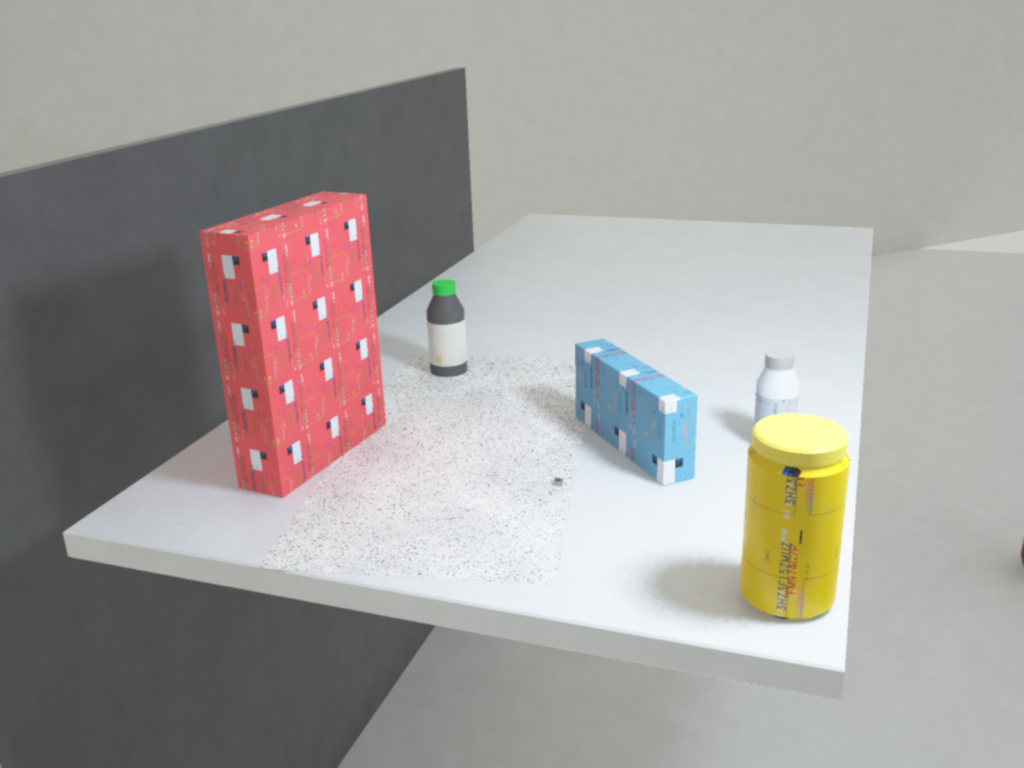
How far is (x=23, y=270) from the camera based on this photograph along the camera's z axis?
105.7 centimetres

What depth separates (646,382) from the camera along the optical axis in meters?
1.01

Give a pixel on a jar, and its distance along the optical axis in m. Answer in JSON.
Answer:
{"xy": [794, 515], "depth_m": 0.746}

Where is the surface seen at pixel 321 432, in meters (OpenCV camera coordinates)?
(-0.200, 0.051, 1.046)

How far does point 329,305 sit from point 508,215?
3179 millimetres

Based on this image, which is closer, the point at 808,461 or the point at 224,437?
the point at 808,461

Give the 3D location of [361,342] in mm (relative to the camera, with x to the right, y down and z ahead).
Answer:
(-165, -45, 1091)

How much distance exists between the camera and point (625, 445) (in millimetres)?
1058

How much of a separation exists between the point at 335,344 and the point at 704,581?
0.46 metres

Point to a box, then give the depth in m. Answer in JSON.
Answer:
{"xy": [637, 410], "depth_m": 1.019}

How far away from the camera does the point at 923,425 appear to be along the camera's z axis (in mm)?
3179

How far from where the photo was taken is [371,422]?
44.54 inches

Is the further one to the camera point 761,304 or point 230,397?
point 761,304

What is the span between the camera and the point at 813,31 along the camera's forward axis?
4464mm

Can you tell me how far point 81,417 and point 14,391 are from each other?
0.347 ft

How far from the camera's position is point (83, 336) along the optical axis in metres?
1.15

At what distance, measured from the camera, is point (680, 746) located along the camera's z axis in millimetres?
1892

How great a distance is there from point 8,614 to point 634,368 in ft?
2.38

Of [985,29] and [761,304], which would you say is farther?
[985,29]
